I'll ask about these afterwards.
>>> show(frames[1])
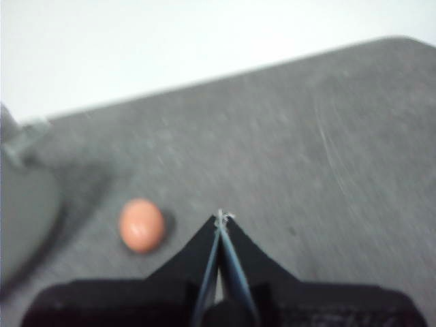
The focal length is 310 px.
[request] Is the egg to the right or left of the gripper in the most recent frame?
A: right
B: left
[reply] B: left
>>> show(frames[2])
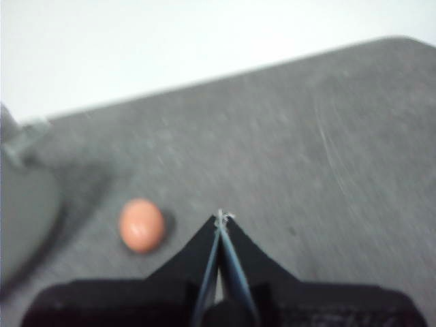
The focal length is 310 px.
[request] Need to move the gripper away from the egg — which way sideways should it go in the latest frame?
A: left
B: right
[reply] B: right
